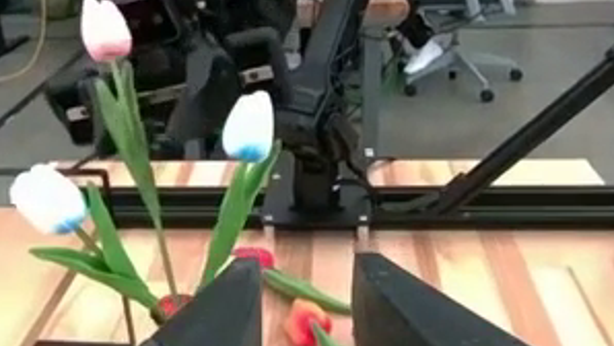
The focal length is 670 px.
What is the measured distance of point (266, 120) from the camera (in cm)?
46.0

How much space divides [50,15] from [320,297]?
4.670 m

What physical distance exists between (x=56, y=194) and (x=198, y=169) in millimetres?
532

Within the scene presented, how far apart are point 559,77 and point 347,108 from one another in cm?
335.1

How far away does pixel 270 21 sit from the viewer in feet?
1.822

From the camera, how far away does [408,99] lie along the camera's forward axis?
11.513 feet

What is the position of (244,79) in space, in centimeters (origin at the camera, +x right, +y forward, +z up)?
(-4.8, 49.8, 7.0)

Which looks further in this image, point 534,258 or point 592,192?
point 592,192

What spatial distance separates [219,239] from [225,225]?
0.038 feet

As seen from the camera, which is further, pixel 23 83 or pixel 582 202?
pixel 23 83

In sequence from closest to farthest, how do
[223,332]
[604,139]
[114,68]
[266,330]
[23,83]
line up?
[223,332]
[114,68]
[266,330]
[604,139]
[23,83]

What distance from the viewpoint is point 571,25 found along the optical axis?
4610mm

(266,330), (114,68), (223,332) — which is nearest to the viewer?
(223,332)

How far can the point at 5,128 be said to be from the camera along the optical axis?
3299 millimetres

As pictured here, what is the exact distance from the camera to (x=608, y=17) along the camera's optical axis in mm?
4637

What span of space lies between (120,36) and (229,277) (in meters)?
0.403

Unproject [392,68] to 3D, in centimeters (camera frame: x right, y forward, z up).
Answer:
(45.4, 368.4, 56.7)

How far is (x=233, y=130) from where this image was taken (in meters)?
0.457

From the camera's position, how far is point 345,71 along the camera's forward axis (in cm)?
71.2

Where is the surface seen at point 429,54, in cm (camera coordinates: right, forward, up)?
(65.2, 367.8, 64.2)

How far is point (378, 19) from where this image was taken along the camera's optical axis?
1979 mm

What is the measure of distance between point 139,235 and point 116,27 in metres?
0.372
